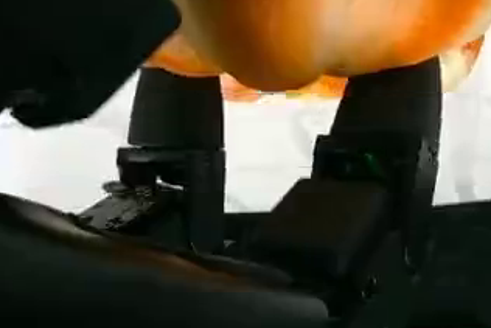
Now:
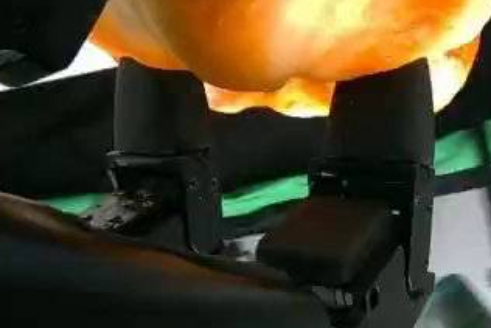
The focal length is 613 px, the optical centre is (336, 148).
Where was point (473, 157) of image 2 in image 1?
out of view
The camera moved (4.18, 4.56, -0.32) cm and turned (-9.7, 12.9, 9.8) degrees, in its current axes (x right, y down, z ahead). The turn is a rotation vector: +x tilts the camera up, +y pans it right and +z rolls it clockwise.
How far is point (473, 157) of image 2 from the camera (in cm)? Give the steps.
Same point in image 1: out of view, so can't triangulate
Depth by eye ≈ 80.0 cm
